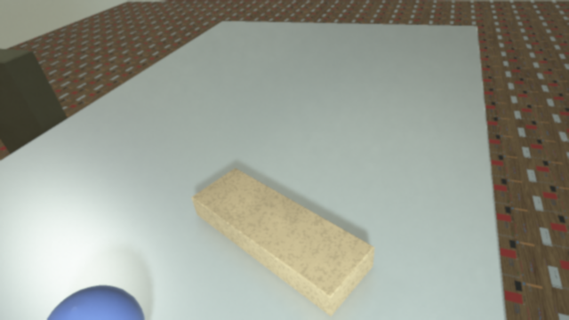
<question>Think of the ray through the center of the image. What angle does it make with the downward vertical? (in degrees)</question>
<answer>Approximately 53 deg</answer>
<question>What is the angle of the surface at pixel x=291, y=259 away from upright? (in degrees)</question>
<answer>Approximately 90 deg</answer>
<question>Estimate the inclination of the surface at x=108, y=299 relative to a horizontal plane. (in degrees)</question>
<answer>Approximately 36 deg</answer>
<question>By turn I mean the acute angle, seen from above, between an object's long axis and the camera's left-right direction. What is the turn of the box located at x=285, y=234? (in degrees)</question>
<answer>Approximately 43 deg</answer>
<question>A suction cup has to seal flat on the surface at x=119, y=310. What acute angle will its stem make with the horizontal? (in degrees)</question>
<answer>Approximately 40 deg</answer>
